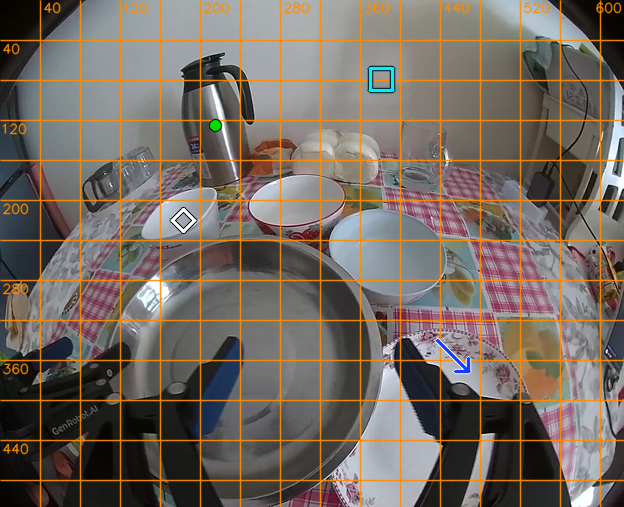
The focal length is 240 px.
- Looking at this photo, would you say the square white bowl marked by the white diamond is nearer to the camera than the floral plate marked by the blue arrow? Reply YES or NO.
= NO
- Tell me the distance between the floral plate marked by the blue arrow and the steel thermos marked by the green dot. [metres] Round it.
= 0.52
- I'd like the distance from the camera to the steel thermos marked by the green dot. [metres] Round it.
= 0.35
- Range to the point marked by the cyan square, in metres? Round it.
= 0.40
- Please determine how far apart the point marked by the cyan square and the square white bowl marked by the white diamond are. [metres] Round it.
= 0.51
